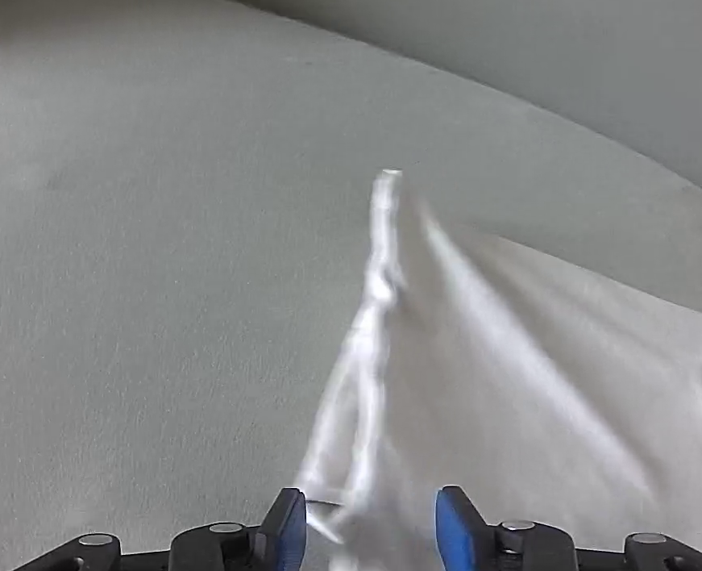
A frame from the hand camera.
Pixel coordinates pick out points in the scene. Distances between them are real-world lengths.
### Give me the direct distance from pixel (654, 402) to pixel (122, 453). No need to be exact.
10in

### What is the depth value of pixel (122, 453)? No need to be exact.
7in

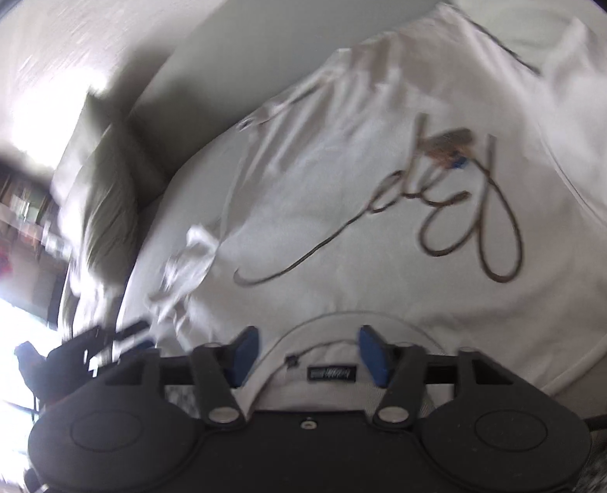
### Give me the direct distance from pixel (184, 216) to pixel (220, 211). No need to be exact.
6in

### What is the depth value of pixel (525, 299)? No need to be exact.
5in

